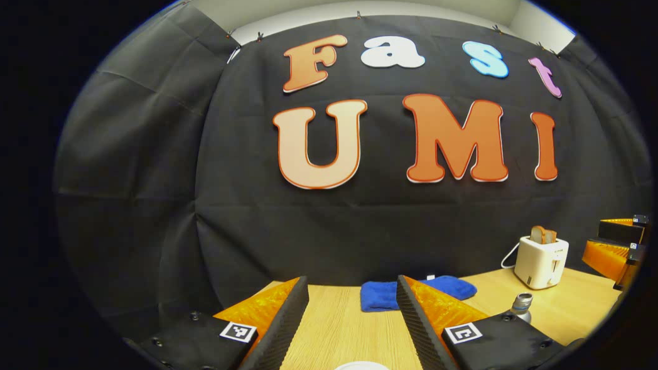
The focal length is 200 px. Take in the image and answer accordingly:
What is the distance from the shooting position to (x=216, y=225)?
0.663m

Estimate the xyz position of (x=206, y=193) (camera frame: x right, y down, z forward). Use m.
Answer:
(-0.472, 0.030, 0.671)

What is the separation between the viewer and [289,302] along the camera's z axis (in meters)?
0.101

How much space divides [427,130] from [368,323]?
0.644 m

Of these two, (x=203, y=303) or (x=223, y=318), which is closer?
(x=223, y=318)

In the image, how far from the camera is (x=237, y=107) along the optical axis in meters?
0.723

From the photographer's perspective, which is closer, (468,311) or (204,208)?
(468,311)

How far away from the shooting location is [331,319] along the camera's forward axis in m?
0.417

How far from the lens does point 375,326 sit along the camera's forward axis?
0.359m

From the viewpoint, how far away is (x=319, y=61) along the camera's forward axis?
0.683 metres

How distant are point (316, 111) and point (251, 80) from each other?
380 mm

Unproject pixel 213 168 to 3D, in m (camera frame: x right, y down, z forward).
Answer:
(-0.450, -0.080, 0.690)

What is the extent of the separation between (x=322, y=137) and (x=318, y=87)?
0.239 metres

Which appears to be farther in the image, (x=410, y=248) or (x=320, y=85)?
(x=320, y=85)

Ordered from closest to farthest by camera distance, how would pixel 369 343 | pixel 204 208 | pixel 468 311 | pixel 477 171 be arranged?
pixel 468 311, pixel 369 343, pixel 477 171, pixel 204 208

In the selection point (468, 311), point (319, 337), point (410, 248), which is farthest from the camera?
point (410, 248)

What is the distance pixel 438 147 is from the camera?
544 millimetres

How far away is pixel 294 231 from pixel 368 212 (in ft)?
0.864

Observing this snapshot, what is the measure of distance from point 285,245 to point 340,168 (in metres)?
0.359

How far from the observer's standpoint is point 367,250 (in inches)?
24.37

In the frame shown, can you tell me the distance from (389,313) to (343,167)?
519mm

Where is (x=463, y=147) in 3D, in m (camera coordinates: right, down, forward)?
(0.414, -0.139, 0.515)

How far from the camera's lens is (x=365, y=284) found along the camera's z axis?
58.0cm
